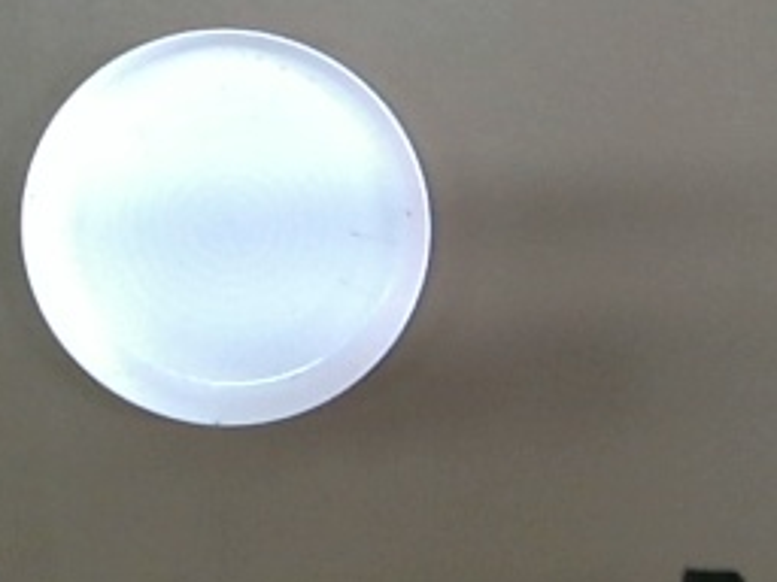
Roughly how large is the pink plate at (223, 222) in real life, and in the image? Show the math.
Physical size ≈ 18.8 cm
Opposite edges: (22, 228), (432, 228)
Size in the image = 432 - 22 = 410 px
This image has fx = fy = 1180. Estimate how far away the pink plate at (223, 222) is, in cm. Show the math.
Depth = focal length * physical size / size in the image = 1180 * 18.8 / 410 = 54.1 cm
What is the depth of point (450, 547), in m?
0.588
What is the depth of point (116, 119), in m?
0.541
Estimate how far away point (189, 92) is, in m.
0.543
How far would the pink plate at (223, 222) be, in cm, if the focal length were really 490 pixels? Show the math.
Depth = focal length * physical size / size in the image = 490 * 18.8 / 410 = 22.5 cm
